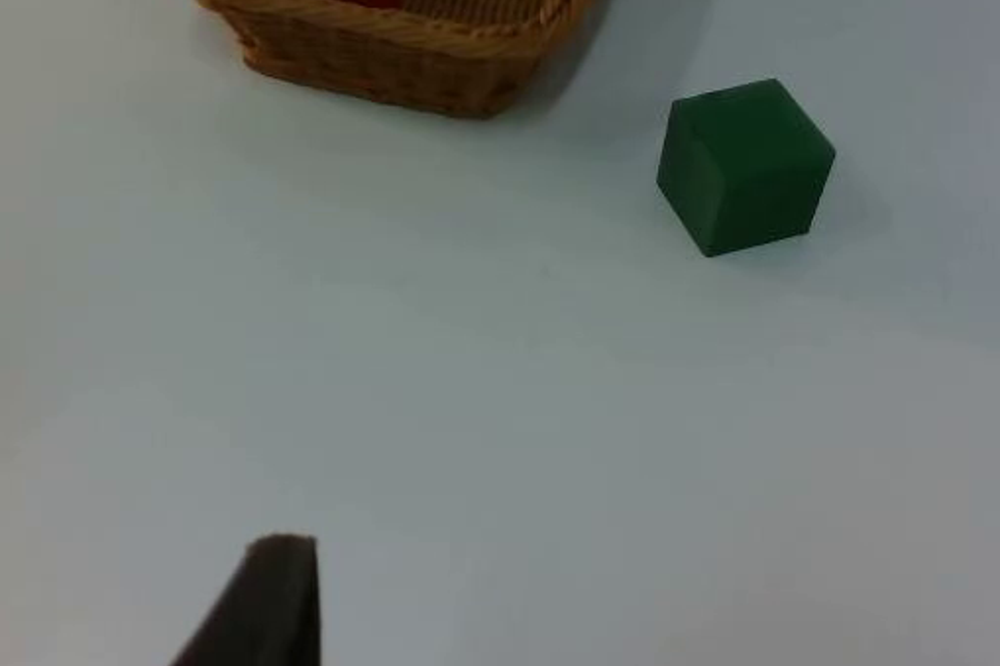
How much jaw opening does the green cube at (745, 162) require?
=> Roughly 2.9 inches.
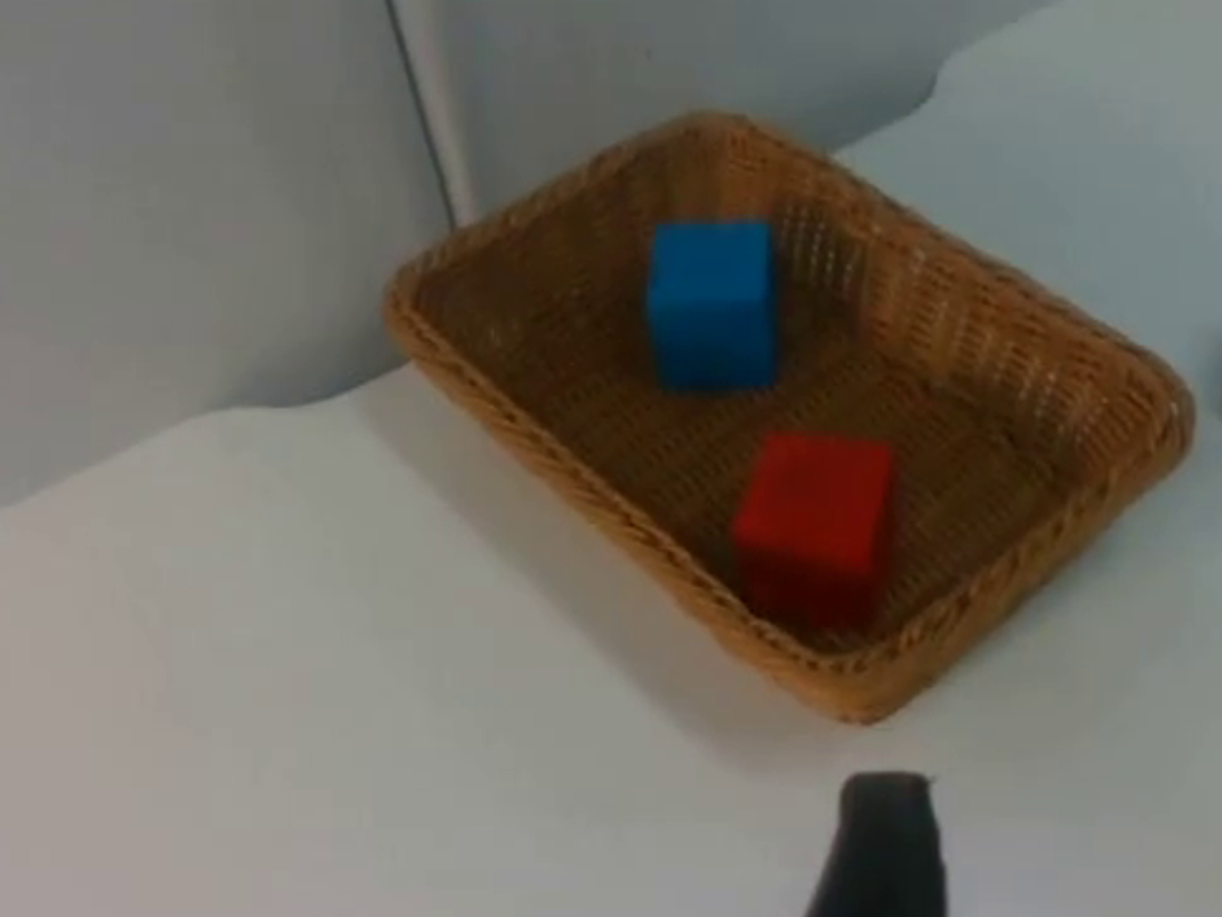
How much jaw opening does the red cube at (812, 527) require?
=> Roughly 2.1 inches.
